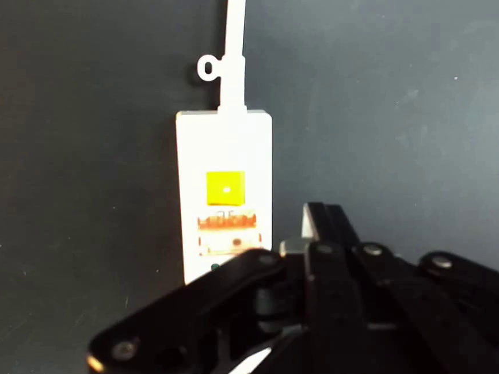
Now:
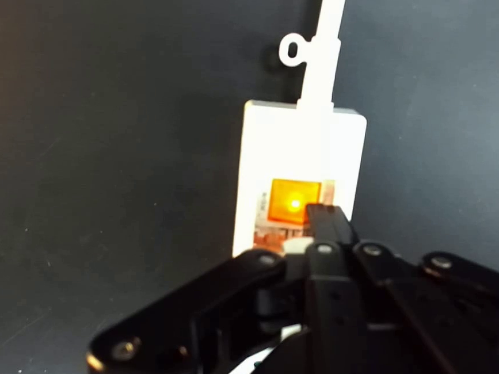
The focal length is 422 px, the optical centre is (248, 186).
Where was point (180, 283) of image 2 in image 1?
[143, 273]
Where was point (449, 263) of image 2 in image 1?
on the gripper
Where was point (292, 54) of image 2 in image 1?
[208, 71]
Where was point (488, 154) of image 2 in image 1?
[375, 132]
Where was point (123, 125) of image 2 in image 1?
[75, 144]
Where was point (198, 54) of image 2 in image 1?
[132, 78]
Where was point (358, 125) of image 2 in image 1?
[267, 122]
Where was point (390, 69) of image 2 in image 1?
[289, 73]
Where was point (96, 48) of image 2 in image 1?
[44, 82]
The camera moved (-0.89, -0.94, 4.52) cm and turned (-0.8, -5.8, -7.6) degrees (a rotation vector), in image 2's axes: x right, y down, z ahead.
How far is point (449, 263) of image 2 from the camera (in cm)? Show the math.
Same point in image 1: it moves with the camera, so can't triangulate
Depth ~ 11.9 cm
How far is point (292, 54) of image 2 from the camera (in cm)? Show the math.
Same point in image 1: (208, 71)
Lens distortion: small
With the camera's turn undone = (208, 71) rotated by (0.8, 5.8, 7.6) degrees = (267, 64)
Parallax in x = 267 - 292 = -25 px
Pixels from centre = 267 - 248 = 19 px
Depth = (focal length * move right - pixels from centre * move ahead) / parallax = (422 * (-0.89) - 19 * 4.52) / (-25) = (-375.58 - 85.88) / (-25) = -461.46 / (-25) = 18.5 cm
